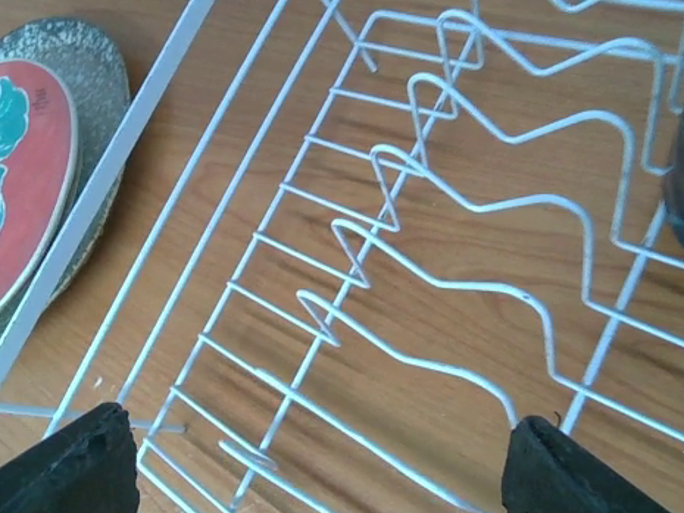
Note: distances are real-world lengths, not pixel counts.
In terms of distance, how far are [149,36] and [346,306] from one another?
0.900ft

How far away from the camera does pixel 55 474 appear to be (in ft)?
0.22

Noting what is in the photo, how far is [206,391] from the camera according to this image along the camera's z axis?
0.31 metres

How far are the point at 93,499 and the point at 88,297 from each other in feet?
1.04

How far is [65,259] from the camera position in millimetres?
226

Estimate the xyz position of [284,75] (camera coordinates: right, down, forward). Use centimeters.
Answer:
(-3.6, -11.4, 35.7)

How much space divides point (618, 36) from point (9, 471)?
29.9cm

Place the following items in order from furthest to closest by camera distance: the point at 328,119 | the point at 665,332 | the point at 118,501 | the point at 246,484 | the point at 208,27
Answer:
the point at 208,27
the point at 328,119
the point at 246,484
the point at 665,332
the point at 118,501

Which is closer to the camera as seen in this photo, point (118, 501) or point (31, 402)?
point (118, 501)

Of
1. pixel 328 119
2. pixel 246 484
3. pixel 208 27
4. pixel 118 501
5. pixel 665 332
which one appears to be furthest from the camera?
pixel 208 27

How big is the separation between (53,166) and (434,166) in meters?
0.25

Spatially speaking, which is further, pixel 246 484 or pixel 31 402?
pixel 31 402

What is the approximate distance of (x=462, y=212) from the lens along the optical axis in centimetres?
28.4

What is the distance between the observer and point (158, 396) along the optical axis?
0.33 metres

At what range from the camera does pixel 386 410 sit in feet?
0.89

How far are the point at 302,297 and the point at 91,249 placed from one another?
0.15 metres

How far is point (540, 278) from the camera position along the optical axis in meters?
0.26

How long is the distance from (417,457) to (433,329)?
0.06 m

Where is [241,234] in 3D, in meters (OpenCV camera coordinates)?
(-0.058, -0.013, 0.335)

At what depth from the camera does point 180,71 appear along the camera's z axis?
39.6 cm

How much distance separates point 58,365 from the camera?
0.36 metres

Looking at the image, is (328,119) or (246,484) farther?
(328,119)

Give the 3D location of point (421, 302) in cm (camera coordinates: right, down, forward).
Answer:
(3.8, 2.2, 27.9)
